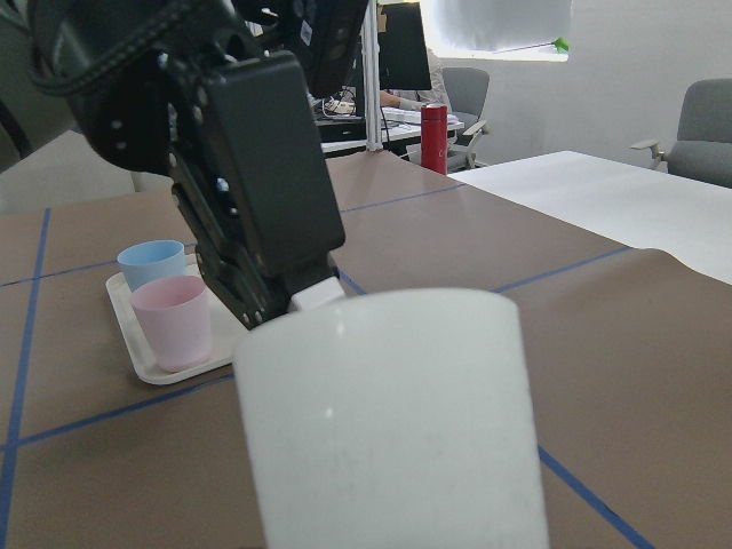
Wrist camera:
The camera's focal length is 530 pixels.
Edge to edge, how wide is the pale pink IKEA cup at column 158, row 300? 2.6 inches
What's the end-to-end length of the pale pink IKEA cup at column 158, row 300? 4.0 inches
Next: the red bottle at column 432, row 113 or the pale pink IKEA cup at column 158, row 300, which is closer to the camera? The pale pink IKEA cup
